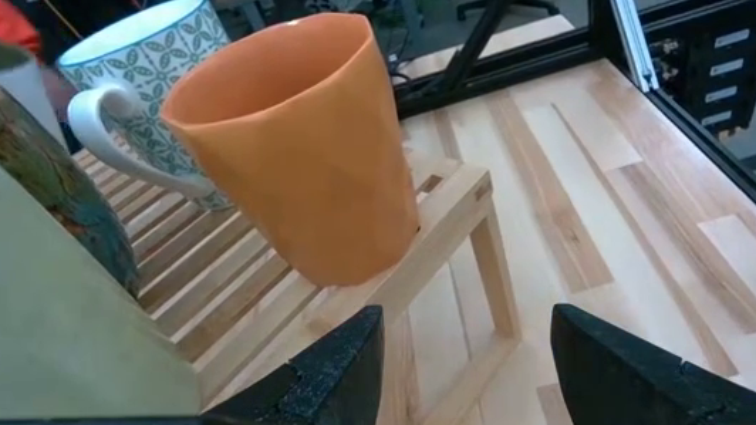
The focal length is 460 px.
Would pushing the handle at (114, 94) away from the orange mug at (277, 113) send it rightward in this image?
No.
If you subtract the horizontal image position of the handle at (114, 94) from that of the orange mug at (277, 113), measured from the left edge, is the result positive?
Yes.
